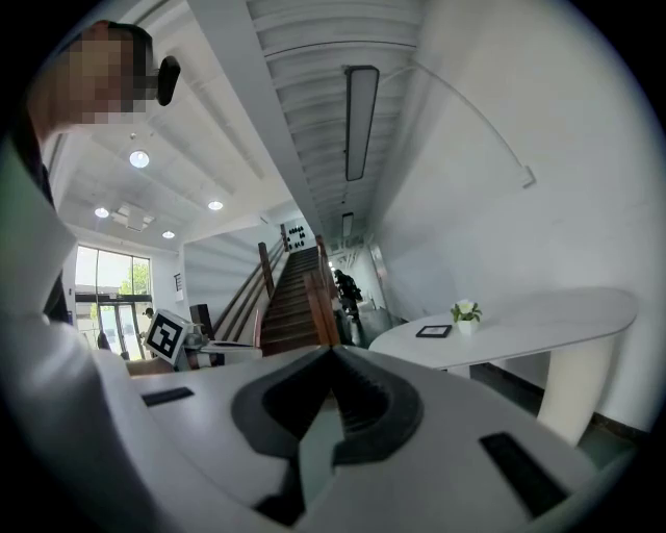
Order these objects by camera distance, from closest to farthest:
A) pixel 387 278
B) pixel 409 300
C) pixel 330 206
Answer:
pixel 409 300 → pixel 330 206 → pixel 387 278

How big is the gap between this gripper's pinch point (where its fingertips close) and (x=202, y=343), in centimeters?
25.7

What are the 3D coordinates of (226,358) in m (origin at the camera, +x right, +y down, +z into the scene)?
(-0.173, 0.144, 0.199)

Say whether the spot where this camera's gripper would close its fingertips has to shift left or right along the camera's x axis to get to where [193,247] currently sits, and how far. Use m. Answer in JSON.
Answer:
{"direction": "left", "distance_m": 1.869}

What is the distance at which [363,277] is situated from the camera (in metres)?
4.80

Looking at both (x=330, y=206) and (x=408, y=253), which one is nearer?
(x=408, y=253)

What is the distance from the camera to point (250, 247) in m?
3.23

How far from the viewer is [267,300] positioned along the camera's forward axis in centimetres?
316.4

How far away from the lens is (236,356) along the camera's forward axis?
0.682 feet

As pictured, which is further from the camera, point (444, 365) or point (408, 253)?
point (408, 253)

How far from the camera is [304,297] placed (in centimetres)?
305.2

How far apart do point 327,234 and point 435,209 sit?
10.382 feet

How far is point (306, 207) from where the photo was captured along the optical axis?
236.8cm

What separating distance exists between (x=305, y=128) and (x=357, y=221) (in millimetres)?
2871

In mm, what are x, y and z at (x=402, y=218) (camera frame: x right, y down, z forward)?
(964, -717, 2082)

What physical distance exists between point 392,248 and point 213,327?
303.7cm

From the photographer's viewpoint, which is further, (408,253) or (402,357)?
(408,253)

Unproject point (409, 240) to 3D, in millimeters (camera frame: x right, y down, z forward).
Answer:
(1055, -384, 2072)

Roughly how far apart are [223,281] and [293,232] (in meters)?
4.14

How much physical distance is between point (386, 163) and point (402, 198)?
1.932 ft

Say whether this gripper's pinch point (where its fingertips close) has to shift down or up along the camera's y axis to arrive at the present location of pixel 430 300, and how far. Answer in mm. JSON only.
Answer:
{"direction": "down", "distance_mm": 378}

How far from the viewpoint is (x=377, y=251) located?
12.465 ft

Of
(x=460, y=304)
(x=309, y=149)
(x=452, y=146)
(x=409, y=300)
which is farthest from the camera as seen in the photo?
(x=409, y=300)

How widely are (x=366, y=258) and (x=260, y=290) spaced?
3070mm

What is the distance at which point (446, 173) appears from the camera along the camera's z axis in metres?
1.01

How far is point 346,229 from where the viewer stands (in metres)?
3.49

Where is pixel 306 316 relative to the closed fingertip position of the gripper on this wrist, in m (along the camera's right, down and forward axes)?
(-0.469, 0.768, 2.429)
